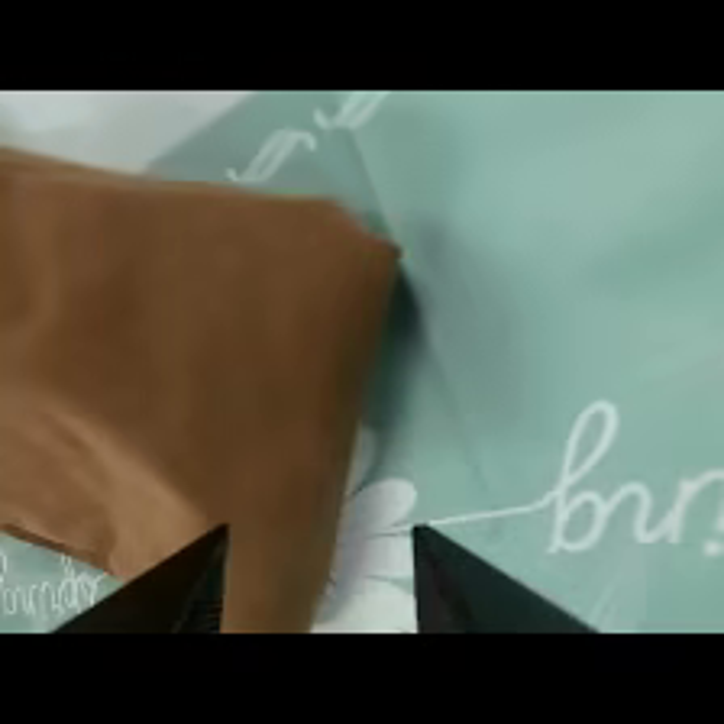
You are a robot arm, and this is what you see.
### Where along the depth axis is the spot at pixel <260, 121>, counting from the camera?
Roughly 20.7 cm.

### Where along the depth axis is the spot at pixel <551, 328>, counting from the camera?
Roughly 17.4 cm.

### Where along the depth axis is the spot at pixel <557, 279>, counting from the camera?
Roughly 17.0 cm.

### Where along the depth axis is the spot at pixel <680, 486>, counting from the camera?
Roughly 16.6 cm.

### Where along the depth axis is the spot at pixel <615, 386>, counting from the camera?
Roughly 16.9 cm.

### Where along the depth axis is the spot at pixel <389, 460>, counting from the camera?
Roughly 21.5 cm.

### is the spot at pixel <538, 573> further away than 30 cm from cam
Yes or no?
no

